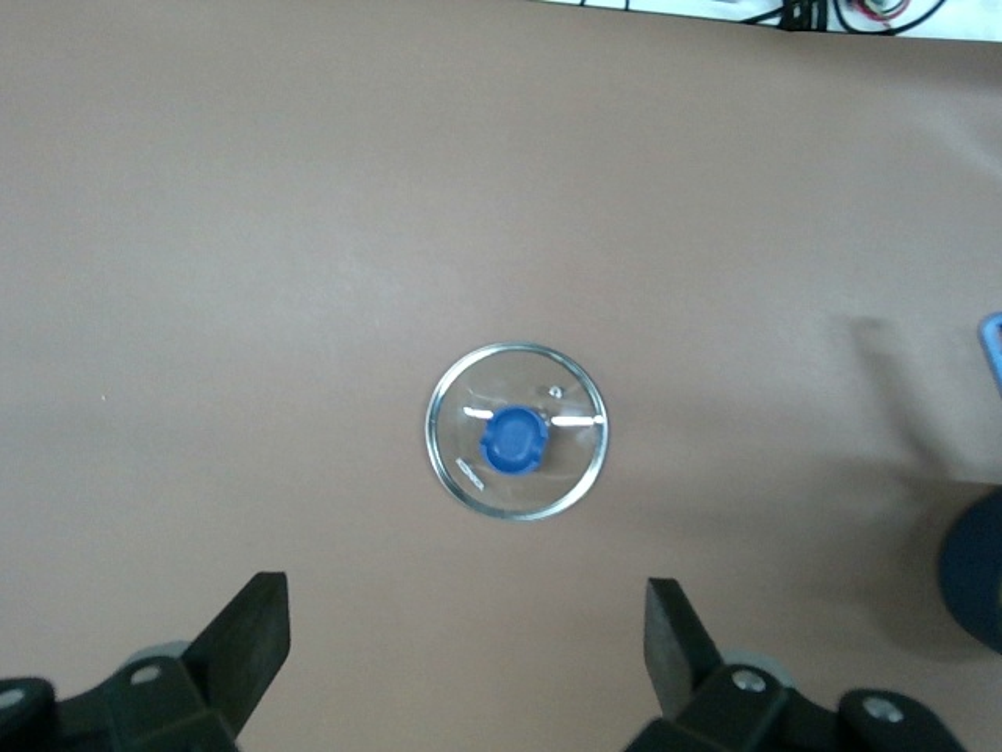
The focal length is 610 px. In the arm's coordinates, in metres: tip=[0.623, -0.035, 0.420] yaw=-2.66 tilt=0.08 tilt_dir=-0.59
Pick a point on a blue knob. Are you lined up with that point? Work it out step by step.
Blue knob: pixel (517, 434)
Spot straight below the gripper: (511, 446)
Offset right in the picture ≈ 0.005 m
Offset up in the picture ≈ 0.010 m
Picture right, in the arm's axes = (cos(yaw), sin(yaw)) = (cos(-2.66), sin(-2.66)) = (-0.886, -0.463)
Picture up, in the arm's axes = (-sin(yaw), cos(yaw)) = (0.463, -0.886)
Move = offset right × picture right + offset up × picture up = 0.005 × (-0.886, -0.463) + 0.010 × (0.463, -0.886) = (0.000, -0.011) m
New position = tip + move = (0.623, -0.035) + (0.000, -0.011) = (0.623, -0.046) m
Length of the move = √(0.000² + (-0.011)²) = 0.011 m
Lined up (within 0.02 m)? 0.011 < 0.02, so yes
